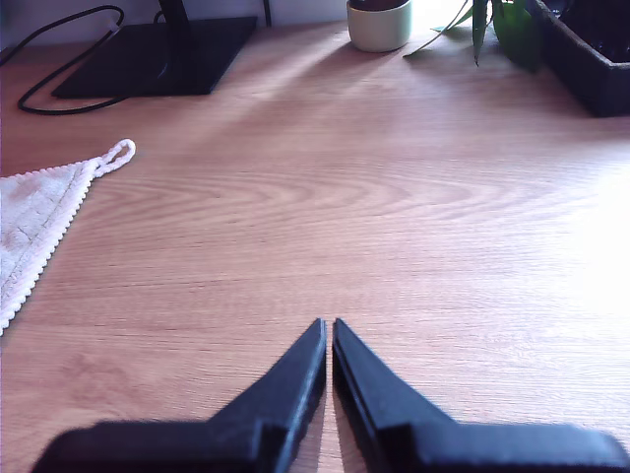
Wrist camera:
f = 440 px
Depth-wise, of the spot at (245, 214) and the spot at (203, 28), the nearer is the spot at (245, 214).
Depth-wise, of the desk near (393, 218) and the spot at (224, 383), the nearer is the spot at (224, 383).
Depth-wise, of the spot at (406, 439) and the spot at (541, 92), the nearer is the spot at (406, 439).
The camera sees the spot at (576, 183) at a depth of 10.2 inches.
The distance between the lens and the spot at (174, 305) is 9.2 inches.
